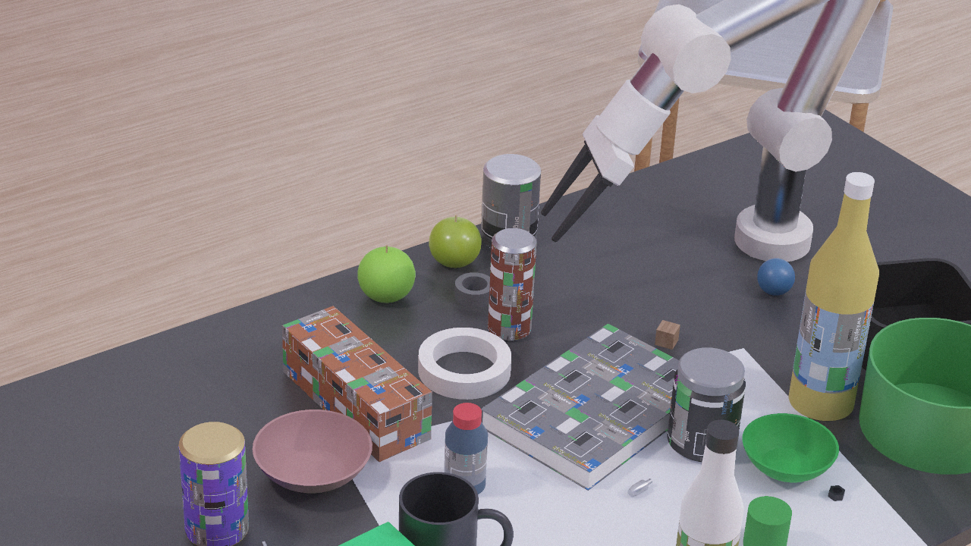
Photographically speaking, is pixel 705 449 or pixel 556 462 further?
pixel 556 462

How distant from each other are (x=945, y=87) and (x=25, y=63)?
2.127m

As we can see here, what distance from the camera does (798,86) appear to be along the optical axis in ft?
7.394

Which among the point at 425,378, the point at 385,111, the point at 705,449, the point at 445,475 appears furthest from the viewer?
the point at 385,111

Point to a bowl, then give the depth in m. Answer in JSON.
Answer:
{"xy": [312, 450], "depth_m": 2.003}

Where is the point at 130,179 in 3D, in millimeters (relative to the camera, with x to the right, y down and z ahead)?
(-735, -194, 3757)

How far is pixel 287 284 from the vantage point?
11.348ft

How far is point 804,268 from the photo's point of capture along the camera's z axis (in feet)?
7.709

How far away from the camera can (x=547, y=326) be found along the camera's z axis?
87.51 inches

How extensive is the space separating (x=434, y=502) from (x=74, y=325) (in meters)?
1.635

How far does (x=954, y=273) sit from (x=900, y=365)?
18.1 cm

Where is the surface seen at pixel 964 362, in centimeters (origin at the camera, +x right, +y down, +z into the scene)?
(55.8, 10.4, 211.5)

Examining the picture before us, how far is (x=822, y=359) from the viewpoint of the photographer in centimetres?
204.1

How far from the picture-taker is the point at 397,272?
2.213 metres

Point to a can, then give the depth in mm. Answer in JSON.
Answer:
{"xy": [510, 196], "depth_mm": 2303}

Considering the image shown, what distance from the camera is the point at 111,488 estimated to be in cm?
194.6

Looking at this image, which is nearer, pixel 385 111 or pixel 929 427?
pixel 929 427

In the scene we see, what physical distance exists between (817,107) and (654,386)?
438mm

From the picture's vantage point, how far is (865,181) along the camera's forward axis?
6.384 feet
